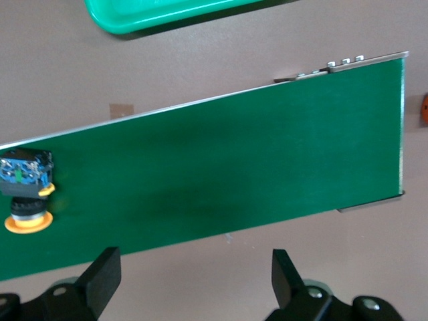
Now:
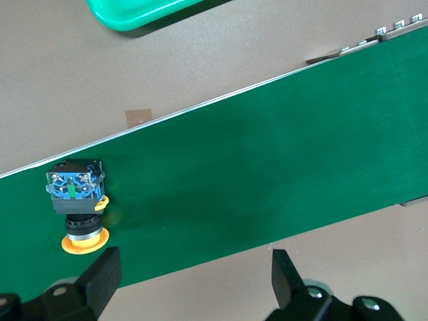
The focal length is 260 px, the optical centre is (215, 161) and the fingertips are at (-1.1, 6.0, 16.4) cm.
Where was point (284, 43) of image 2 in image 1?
[256, 62]
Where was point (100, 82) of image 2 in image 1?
[89, 75]
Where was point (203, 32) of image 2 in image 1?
[187, 43]
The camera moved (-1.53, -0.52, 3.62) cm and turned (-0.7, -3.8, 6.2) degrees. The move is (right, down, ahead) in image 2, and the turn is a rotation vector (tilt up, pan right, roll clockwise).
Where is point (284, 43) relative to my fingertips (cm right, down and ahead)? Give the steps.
Match in image 1: (256, 62)
Lens distortion: small
Without the rotation = (256, 62) rotated by (0.7, 3.8, -6.2) degrees = (263, 52)
Parallax in x = 263 − 284 = -21 px
Pixels from centre = 263 − 215 = 48 px
Depth = (focal length × move right − pixels from centre × move ahead) / parallax = (260 × (-1.53) − 48 × 3.62) / (-21) = (-397.8 − 173.76) / (-21) = -571.56 / (-21) = 27.2 cm
Right of the camera ≈ 7.3 cm
Down from the camera ≈ -12.5 cm
From the fingertips = (right, down, depth) − fingertips = (7.3, -12.5, 27.2) − (-1.1, 6.0, 16.4) = (8.4, -18.5, 10.8) cm
Is that point where the fingertips would close? no
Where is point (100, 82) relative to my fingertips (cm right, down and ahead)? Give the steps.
Match in image 1: (89, 75)
Lens distortion: small
Without the rotation = (89, 75) rotated by (0.7, 3.8, -6.2) degrees = (101, 87)
Parallax in y = 87 − 82 = 5 px, too small to triangulate
Depth by eye ≈ 27.3 cm
Right of the camera ≈ -12.2 cm
Down from the camera ≈ -8.4 cm
From the fingertips = (right, down, depth) − fingertips = (-12.2, -8.4, 27.3) − (-1.1, 6.0, 16.4) = (-11.1, -14.4, 10.9) cm
Is that point where the fingertips would close? no
